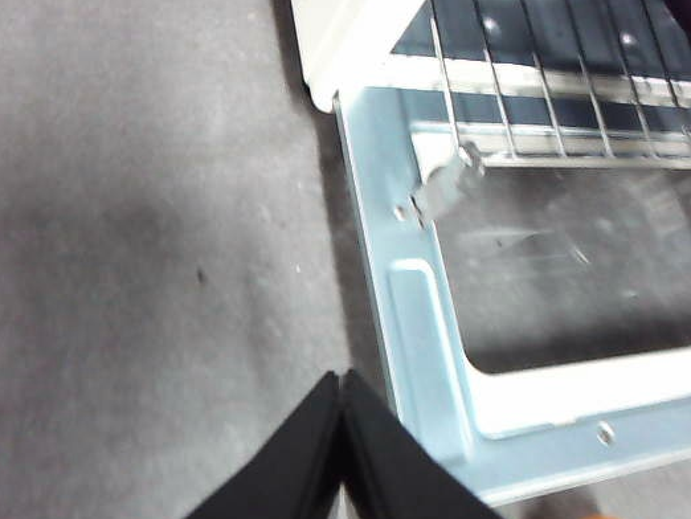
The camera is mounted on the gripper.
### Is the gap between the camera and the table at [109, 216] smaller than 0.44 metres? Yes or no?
Yes.

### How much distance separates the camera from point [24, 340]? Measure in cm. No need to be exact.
Approx. 21 centimetres.

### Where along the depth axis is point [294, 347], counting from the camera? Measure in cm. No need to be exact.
Approx. 25 centimetres.

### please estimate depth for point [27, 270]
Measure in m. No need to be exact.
Approx. 0.22 metres.

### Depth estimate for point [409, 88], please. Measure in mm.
Approx. 260 millimetres.

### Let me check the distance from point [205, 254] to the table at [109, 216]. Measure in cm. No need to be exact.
Approx. 4 centimetres.

